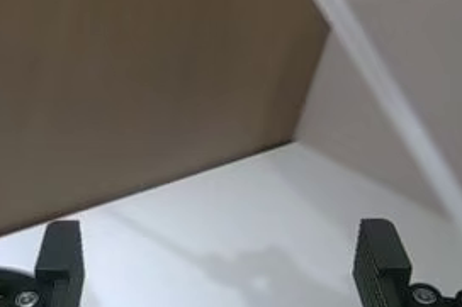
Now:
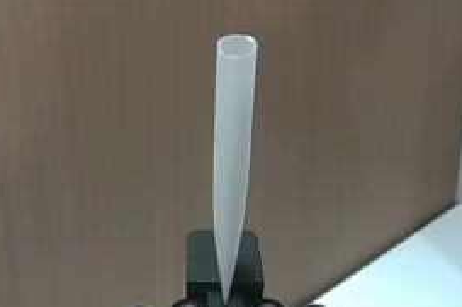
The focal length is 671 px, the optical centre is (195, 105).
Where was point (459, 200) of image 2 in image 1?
[295, 140]
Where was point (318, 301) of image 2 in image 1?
[167, 186]
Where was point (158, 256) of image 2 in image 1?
[44, 80]
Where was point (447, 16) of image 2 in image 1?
out of view
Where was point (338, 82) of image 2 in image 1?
out of view
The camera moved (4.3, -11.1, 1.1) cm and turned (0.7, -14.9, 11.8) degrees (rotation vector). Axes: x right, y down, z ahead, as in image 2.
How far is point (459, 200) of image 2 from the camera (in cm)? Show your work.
In image 1: (295, 140)
Lens distortion: small
With the camera's turn undone = (295, 140) rotated by (-0.7, 14.9, -11.8) degrees = (490, 109)
Shift in y = 109 - 200 = -91 px
Pixels from centre = 109 - 105 = 4 px
Depth = (focal length * move down - pixels from centre * move ahead) / shift = (671 * (-11.1) - 4 * 1.1) / (-91) = (-7448.1 - 4.4) / (-91) = -7452.5 / (-91) = 81.9 cm
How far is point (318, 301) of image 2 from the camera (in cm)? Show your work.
In image 1: (167, 186)
Lens distortion: small
With the camera's turn undone = (167, 186) rotated by (-0.7, 14.9, -11.8) degrees = (362, 182)
Shift in y = 182 - 301 = -119 px
Pixels from centre = 182 - 105 = 77 px
Depth = (focal length * move down - pixels from centre * move ahead) / shift = (671 * (-11.1) - 77 * 1.1) / (-119) = (-7448.1 - 84.7) / (-119) = -7532.8 / (-119) = 63.3 cm
